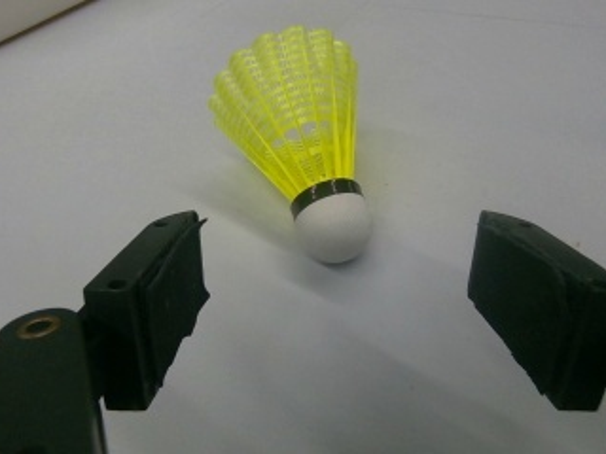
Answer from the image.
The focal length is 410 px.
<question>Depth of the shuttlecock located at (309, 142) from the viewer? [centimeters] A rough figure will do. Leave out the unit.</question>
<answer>15</answer>
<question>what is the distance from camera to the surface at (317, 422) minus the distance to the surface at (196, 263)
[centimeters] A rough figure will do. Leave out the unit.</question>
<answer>2</answer>
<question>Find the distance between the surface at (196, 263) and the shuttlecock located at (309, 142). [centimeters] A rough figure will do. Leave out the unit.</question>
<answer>7</answer>
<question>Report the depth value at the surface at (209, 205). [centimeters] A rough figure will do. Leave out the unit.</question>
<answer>18</answer>
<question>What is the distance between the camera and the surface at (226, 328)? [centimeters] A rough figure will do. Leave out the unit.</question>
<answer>14</answer>
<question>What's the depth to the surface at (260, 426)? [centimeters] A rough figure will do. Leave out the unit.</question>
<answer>12</answer>
